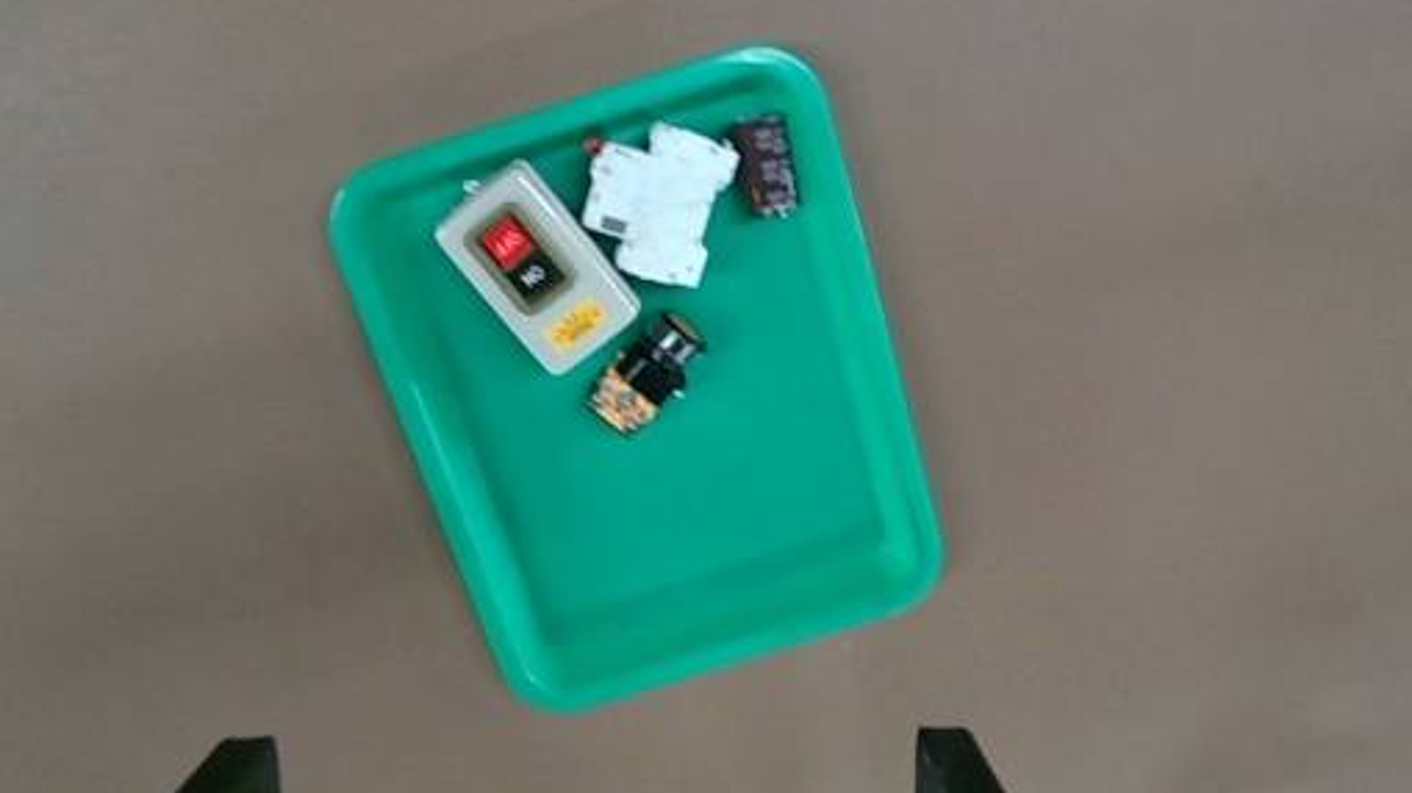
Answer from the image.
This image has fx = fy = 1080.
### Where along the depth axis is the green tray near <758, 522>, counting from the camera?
around 63.1 cm

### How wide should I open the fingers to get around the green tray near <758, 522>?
around 26.4 cm

